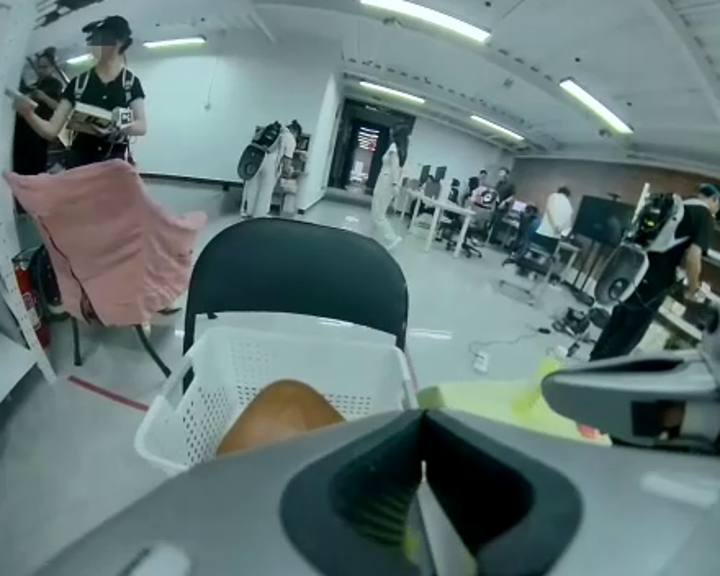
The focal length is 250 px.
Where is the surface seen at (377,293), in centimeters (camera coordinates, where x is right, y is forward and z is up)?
(3.4, 49.9, -1.2)

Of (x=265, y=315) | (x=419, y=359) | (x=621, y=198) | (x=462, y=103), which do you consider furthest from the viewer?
(x=462, y=103)

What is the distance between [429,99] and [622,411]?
5616mm

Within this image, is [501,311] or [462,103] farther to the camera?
[462,103]

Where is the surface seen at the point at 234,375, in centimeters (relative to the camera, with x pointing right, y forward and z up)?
(-24.8, 46.3, -16.7)

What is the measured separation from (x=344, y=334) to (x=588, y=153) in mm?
5411

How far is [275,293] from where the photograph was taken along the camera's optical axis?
0.485 m

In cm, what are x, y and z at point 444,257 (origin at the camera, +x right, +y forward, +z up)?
(119.6, 336.9, 44.2)

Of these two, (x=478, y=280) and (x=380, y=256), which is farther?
(x=478, y=280)

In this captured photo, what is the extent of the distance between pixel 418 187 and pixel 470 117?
1939mm

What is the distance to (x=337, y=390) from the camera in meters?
0.485

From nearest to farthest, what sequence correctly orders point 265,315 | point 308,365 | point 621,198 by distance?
point 308,365 → point 265,315 → point 621,198

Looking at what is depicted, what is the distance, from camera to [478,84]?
3.027 meters

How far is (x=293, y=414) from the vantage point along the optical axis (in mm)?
452

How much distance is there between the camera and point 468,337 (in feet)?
5.281

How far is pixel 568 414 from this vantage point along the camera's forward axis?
0.100 meters

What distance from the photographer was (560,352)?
18.12 inches

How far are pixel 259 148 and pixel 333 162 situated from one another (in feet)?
8.561

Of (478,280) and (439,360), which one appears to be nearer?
(439,360)

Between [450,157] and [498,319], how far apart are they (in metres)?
4.345

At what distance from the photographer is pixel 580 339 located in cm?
174.0

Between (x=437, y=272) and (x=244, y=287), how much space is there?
2.519m

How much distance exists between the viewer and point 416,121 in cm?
448.3
